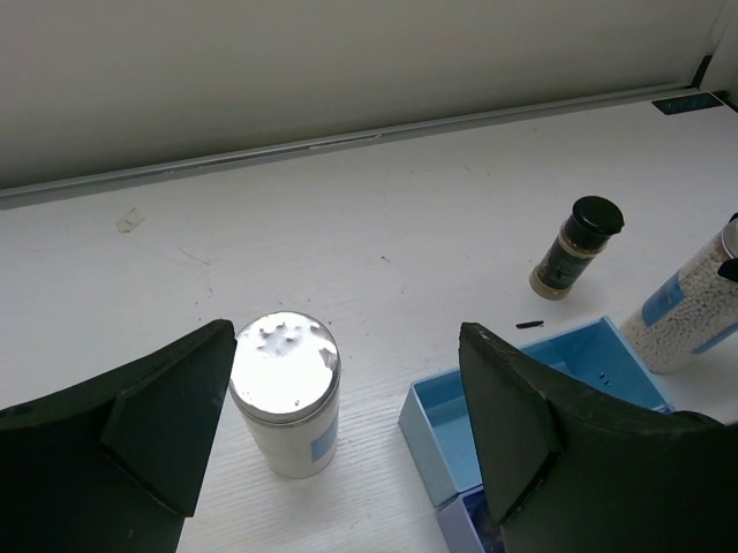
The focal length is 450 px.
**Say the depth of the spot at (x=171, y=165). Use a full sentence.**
From the lens, the spot at (x=171, y=165) is about 53.2 cm away.

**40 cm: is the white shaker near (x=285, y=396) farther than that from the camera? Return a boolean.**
false

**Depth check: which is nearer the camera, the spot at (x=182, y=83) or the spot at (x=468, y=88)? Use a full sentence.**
Weighing the spot at (x=182, y=83) against the spot at (x=468, y=88) for camera distance, the nearer is the spot at (x=182, y=83).

